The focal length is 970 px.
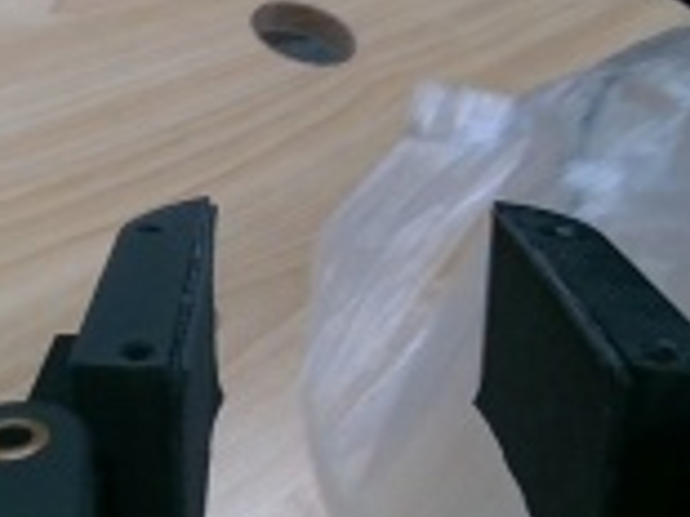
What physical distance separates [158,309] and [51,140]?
10.73 inches

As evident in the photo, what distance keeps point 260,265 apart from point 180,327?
0.25 meters

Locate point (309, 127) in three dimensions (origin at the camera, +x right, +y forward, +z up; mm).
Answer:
(-15, 387, 53)

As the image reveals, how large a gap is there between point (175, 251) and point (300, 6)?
375 mm

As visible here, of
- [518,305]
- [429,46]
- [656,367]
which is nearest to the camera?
[656,367]

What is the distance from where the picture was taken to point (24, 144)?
330mm

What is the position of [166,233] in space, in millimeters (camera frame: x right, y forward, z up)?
(-18, 97, 3)

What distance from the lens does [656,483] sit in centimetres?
7.7

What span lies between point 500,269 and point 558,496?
0.03 m

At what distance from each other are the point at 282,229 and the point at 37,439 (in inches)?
10.74

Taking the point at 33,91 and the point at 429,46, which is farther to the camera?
the point at 429,46

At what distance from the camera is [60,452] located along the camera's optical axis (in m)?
0.07

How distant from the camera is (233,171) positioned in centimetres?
35.4

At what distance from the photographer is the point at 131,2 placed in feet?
1.34

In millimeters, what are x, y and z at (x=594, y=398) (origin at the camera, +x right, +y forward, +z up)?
(20, 79, -11)

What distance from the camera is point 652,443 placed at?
0.250ft

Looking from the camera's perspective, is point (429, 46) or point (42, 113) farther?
point (429, 46)

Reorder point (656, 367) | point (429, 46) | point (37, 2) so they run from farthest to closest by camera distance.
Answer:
point (429, 46), point (37, 2), point (656, 367)

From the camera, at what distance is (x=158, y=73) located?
381 millimetres

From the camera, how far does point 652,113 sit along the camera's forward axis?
0.15 m

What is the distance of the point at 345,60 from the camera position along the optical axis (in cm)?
42.9

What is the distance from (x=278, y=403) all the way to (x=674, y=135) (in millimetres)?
169

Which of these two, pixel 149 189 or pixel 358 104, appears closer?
pixel 149 189
